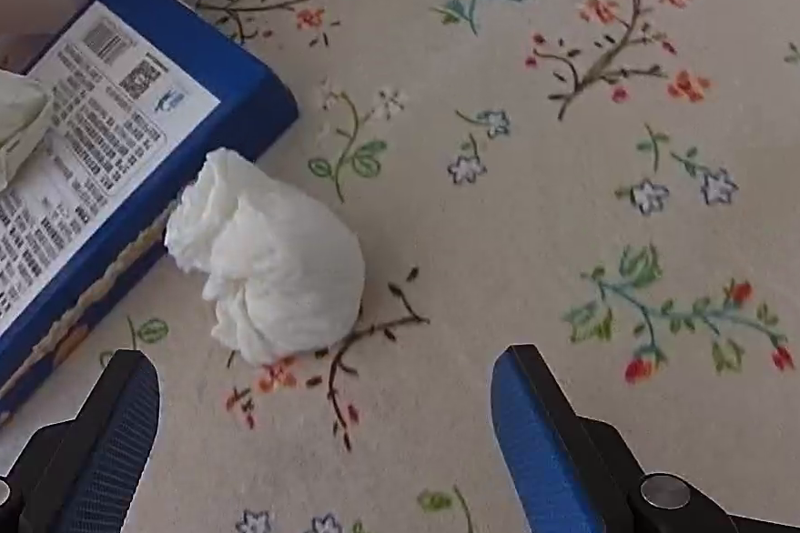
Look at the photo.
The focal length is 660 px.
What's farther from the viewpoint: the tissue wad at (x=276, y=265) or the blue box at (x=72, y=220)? blue box
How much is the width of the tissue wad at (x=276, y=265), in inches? 2.1
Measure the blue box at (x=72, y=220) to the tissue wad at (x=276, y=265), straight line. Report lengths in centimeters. 7.1
